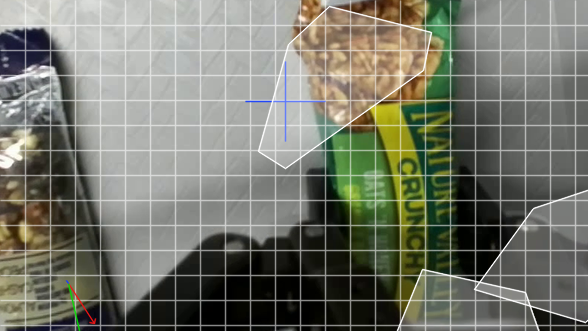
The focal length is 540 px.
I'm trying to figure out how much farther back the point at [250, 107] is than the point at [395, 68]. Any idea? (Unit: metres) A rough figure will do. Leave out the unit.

0.03

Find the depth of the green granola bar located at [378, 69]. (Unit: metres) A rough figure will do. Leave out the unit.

0.14

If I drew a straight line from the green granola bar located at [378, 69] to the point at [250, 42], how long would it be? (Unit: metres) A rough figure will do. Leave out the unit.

0.05

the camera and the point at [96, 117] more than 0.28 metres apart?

no

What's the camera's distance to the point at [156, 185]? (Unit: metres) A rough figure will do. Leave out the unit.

0.18

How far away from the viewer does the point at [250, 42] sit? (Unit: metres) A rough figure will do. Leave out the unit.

0.17

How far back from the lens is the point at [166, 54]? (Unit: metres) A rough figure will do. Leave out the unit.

0.17

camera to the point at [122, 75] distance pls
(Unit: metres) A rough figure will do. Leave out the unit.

0.17

